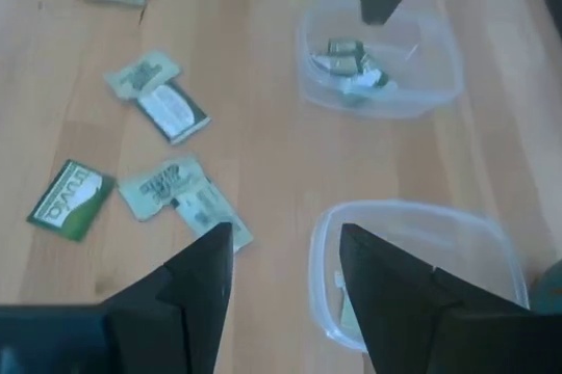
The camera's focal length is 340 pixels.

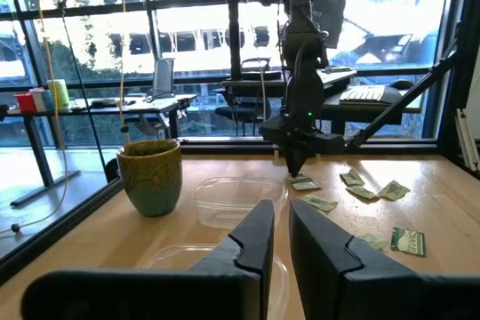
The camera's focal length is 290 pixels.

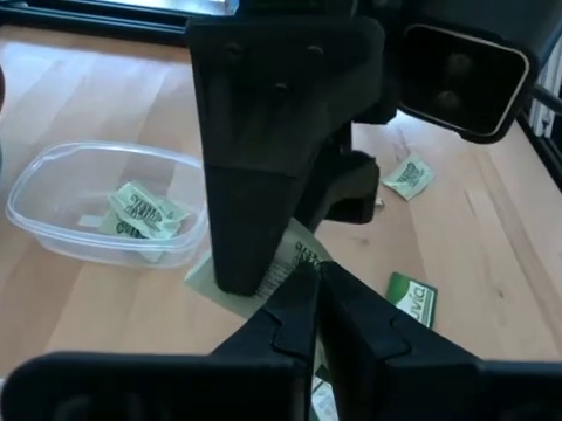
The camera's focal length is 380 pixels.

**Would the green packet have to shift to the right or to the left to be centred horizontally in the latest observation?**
left

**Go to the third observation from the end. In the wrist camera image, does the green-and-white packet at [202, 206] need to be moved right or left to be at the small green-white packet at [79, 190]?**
left

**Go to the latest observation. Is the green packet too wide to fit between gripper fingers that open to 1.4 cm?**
Yes.

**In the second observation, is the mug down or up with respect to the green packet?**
up

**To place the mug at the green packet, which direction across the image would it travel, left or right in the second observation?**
right

